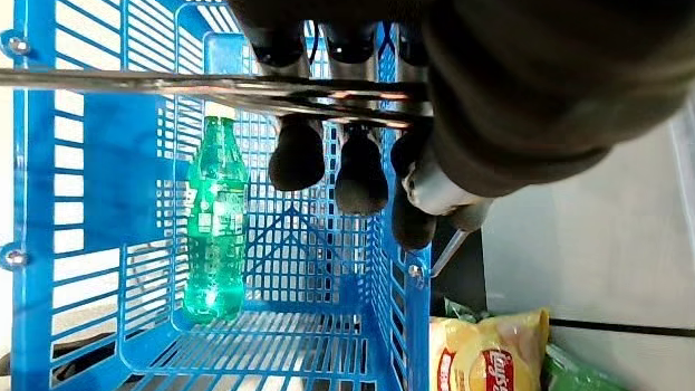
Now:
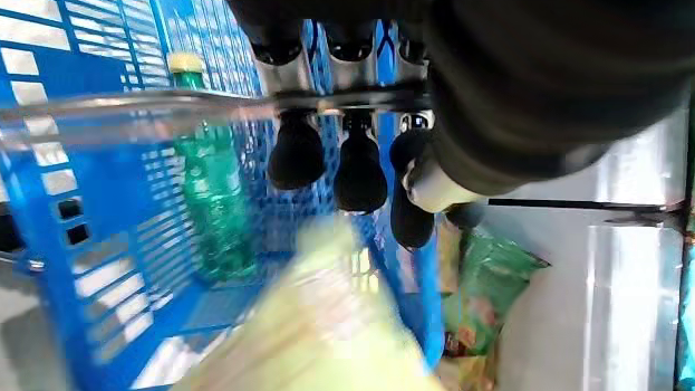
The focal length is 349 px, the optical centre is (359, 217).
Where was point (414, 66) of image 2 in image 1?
on the gripper
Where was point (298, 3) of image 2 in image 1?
on the gripper
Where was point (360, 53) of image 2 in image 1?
on the gripper
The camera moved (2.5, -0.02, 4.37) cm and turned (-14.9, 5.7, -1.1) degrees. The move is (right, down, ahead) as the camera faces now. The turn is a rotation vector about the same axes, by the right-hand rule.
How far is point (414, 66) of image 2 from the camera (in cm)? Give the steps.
In image 1: it moves with the camera, so can't triangulate
Depth by eye ≈ 11.7 cm
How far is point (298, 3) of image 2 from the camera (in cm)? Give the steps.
In image 1: it moves with the camera, so can't triangulate
Depth by eye ≈ 7.4 cm
